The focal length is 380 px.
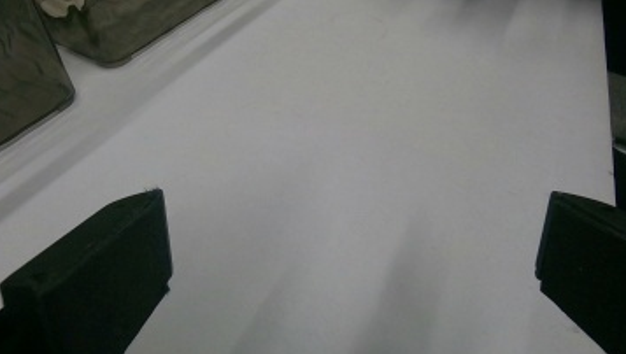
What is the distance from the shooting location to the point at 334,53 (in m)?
0.242

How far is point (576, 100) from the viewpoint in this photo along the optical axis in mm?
236

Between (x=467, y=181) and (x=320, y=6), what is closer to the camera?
(x=467, y=181)

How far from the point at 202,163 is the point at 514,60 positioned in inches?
8.66

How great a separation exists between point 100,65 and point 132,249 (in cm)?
17.8

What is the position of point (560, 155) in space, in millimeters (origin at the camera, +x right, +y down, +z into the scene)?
(135, -12, 204)

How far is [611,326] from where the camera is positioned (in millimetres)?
68

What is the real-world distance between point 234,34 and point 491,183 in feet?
0.581

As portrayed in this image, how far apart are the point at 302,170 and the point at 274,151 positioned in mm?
17

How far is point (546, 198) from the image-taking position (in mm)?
183

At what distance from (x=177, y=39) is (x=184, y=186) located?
113 mm

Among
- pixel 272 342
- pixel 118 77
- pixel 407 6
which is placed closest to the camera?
pixel 272 342

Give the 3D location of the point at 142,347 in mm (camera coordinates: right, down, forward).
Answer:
(-56, 56, 125)

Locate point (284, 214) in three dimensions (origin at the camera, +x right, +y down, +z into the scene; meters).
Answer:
(-0.012, 0.016, 0.163)

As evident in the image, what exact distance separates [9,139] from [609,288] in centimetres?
21.6

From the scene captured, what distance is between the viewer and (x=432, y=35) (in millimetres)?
268

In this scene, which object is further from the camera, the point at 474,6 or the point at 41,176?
the point at 474,6

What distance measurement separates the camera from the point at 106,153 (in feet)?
0.570

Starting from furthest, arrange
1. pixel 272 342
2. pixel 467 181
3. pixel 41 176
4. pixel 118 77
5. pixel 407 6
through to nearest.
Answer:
pixel 407 6 → pixel 118 77 → pixel 467 181 → pixel 41 176 → pixel 272 342

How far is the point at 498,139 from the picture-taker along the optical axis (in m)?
0.206

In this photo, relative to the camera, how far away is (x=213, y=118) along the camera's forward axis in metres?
0.194

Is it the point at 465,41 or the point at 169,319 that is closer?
the point at 169,319

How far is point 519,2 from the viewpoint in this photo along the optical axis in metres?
0.317
